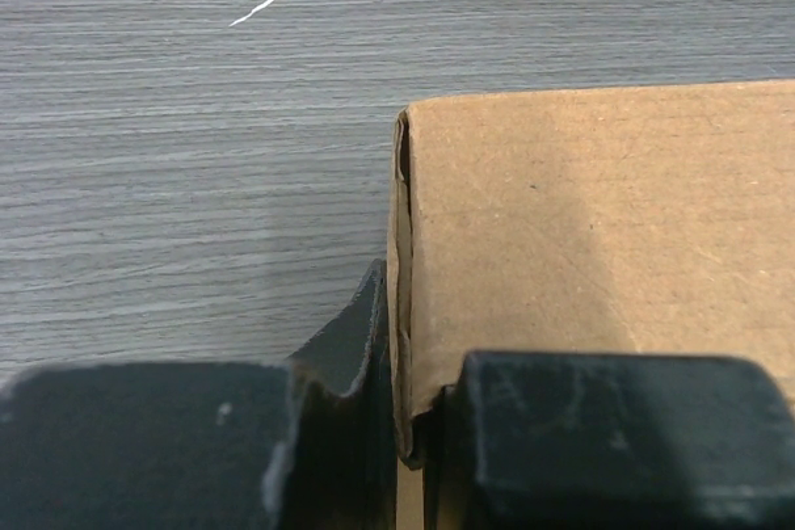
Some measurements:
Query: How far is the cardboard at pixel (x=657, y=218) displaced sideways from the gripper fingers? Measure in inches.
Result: Approximately 1.3 inches to the right.
